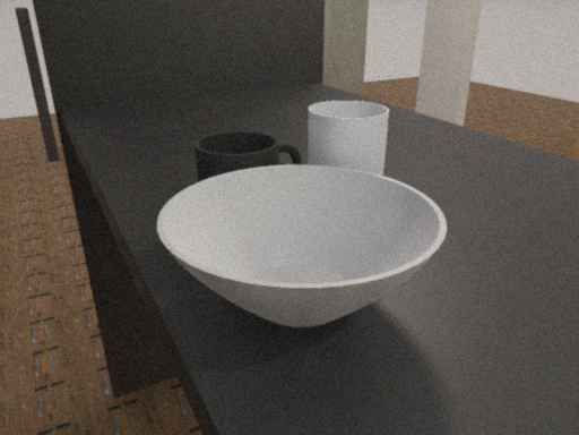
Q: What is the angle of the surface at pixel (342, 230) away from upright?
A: 43°.
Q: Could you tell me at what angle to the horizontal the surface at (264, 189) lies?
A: 55°.
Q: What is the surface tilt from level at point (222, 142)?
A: 90°.
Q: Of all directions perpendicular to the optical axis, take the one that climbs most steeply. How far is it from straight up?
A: 25°.
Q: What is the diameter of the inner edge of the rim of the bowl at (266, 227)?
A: 7.8 inches.
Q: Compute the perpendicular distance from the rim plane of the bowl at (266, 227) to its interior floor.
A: 2.7 inches.
